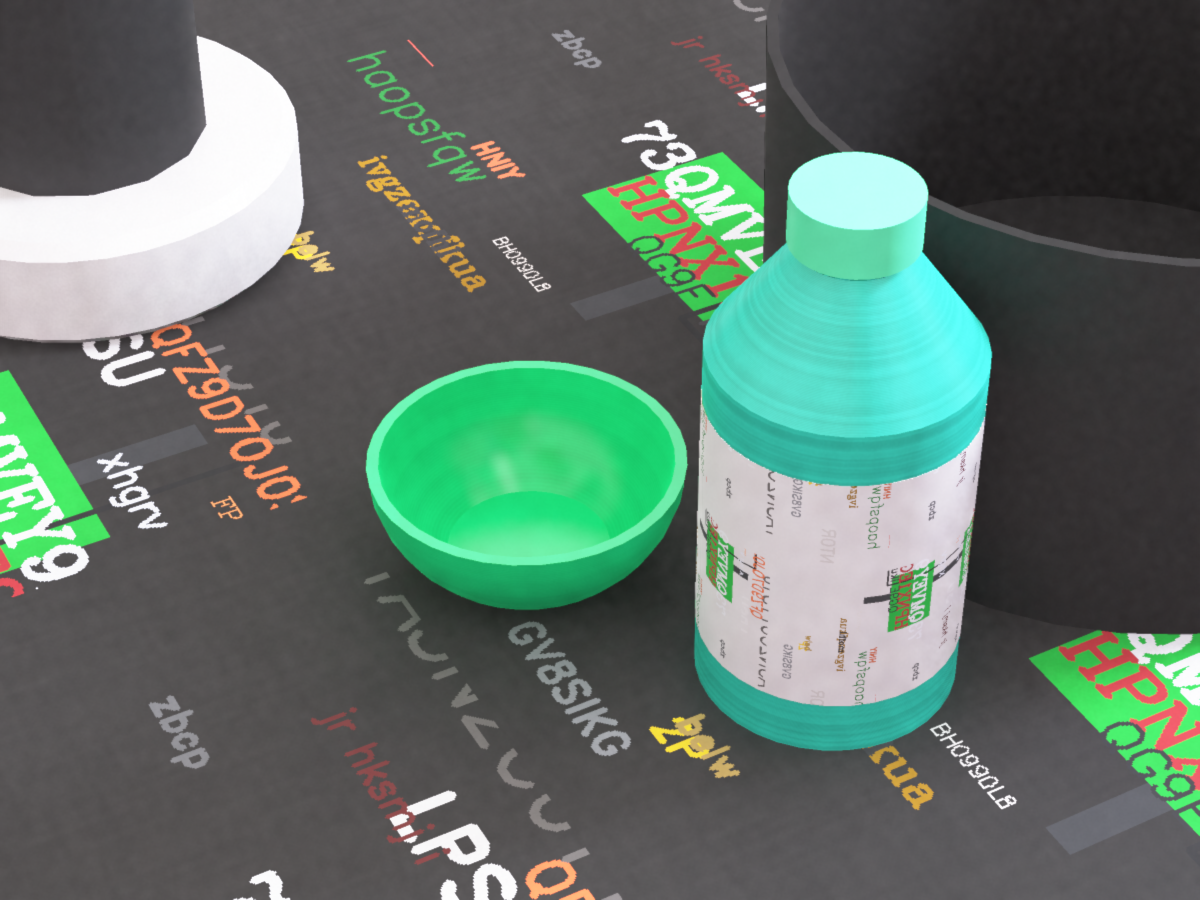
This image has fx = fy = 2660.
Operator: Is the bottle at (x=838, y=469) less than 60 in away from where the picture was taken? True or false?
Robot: true
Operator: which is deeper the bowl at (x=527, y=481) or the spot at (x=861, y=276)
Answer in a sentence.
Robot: I think the bowl at (x=527, y=481).
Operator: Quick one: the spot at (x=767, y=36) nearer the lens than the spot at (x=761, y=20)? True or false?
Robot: true
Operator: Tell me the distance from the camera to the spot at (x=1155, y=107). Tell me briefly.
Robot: Close to 31.1 in.
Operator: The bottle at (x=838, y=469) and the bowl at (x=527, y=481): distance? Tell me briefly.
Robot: Estimated: 5.6 in.
